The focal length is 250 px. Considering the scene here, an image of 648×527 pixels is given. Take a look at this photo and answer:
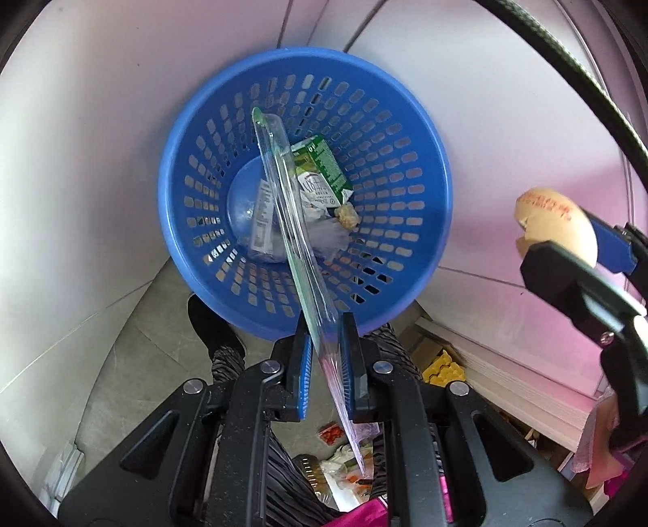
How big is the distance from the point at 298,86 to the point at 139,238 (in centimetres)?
28.3

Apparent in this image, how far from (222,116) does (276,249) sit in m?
0.222

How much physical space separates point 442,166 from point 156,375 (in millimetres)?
1007

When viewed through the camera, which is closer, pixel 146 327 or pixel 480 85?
pixel 480 85

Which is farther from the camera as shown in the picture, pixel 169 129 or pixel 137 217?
pixel 137 217

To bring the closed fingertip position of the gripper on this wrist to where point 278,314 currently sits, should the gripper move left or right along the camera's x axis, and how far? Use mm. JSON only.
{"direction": "left", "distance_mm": 41}

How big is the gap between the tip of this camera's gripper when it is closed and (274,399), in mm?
66

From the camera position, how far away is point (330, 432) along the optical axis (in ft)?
2.695

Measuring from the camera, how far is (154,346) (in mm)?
667

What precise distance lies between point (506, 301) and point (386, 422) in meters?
0.398

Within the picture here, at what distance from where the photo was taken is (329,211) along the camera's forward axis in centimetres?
37.4

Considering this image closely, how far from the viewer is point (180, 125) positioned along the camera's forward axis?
5.53 inches

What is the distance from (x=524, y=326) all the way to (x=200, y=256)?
1.631 feet

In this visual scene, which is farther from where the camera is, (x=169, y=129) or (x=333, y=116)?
(x=333, y=116)

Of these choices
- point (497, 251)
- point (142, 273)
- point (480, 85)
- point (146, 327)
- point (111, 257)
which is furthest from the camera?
point (146, 327)

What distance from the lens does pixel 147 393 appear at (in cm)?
67.0

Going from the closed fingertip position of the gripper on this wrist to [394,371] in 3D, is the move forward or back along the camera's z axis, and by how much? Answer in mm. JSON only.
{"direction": "back", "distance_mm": 54}

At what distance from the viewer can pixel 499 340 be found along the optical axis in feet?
1.531

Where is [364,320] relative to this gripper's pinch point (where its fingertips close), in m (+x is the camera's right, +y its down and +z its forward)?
(0.034, 0.020, 0.080)

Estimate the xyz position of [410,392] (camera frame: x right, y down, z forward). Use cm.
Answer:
(2.6, 4.1, 6.5)

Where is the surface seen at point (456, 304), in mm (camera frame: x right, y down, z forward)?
(310, 114, 526)

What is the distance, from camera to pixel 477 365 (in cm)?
58.1

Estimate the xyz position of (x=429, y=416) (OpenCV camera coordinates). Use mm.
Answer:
(32, 50, 61)

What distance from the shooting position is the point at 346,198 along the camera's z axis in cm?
37.3

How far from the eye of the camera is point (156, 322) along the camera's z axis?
2.176 ft

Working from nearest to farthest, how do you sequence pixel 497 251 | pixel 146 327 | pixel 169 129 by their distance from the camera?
pixel 169 129 → pixel 497 251 → pixel 146 327

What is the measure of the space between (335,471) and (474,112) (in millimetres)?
1307
